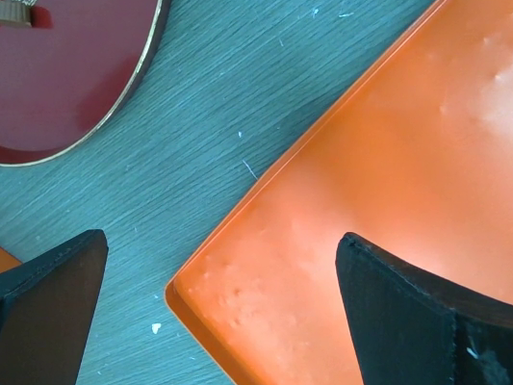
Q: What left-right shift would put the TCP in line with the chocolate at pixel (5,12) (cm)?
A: Left by 15.5 centimetres
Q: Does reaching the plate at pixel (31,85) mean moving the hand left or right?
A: Left
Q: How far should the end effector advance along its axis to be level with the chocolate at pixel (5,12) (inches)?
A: ~8.2 inches
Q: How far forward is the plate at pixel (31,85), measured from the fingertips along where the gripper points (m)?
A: ~0.195 metres
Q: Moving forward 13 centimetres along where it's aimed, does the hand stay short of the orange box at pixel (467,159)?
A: Nope
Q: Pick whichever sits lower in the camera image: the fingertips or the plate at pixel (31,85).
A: The fingertips
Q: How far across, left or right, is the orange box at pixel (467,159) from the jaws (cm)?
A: Right by 13.8 centimetres
